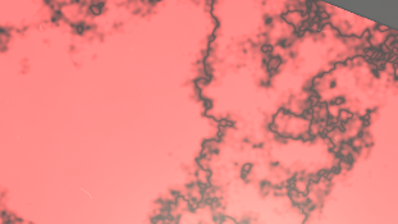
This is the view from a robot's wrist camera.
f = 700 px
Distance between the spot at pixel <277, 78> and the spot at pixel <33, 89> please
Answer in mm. I get 126 millimetres.
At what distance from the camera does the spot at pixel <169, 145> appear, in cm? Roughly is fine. It's 37 centimetres away.
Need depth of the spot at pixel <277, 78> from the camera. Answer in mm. It's about 363 millimetres away.
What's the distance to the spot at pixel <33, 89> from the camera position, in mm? About 366 millimetres.
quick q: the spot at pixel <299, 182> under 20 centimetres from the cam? No
